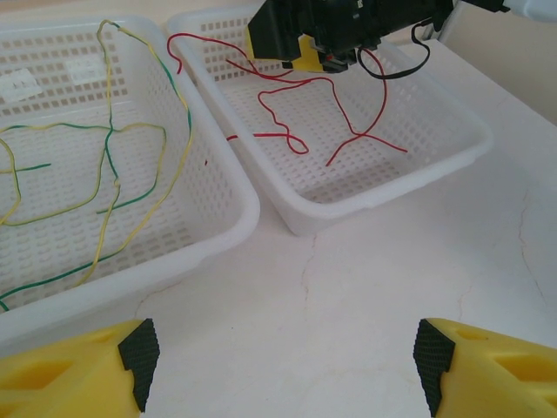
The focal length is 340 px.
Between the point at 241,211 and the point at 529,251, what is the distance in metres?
0.36

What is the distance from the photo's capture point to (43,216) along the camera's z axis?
1.109 feet

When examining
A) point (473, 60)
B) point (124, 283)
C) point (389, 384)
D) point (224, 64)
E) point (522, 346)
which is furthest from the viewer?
point (473, 60)

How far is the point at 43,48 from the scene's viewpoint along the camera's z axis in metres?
0.39

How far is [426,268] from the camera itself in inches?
14.77

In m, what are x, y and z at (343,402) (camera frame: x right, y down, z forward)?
(0.054, 0.163, 0.286)

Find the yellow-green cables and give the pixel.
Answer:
(189, 117)

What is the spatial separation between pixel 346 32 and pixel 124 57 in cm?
28.1

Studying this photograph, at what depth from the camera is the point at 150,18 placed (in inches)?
17.24

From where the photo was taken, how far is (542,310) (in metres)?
0.36

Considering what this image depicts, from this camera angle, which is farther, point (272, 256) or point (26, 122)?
point (26, 122)

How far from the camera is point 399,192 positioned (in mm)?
301

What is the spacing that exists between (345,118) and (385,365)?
0.33 metres

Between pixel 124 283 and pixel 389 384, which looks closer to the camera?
pixel 124 283

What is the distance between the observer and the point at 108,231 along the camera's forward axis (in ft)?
1.13

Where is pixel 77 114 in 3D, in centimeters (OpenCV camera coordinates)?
(-25.7, -12.0, 43.4)

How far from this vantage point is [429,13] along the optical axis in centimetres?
29.2

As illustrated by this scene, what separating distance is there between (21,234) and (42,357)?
32.7cm
